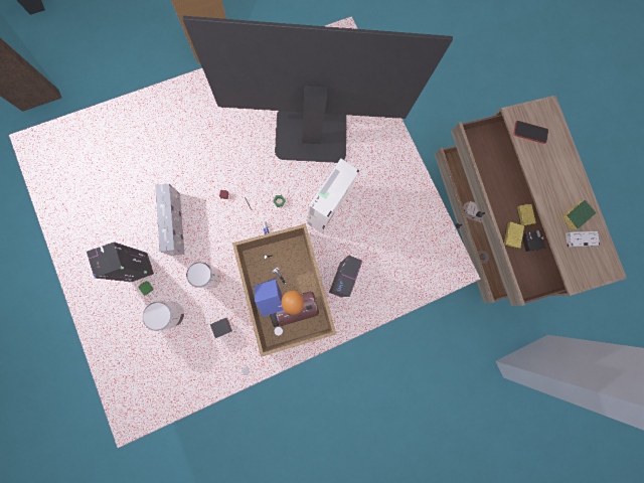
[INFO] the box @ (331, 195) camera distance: 91 cm
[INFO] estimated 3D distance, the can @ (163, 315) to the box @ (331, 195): 52 cm
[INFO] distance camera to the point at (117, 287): 105 cm
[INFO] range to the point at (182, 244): 106 cm
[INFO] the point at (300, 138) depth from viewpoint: 114 cm
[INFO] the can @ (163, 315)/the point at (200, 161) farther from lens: The point at (200, 161)
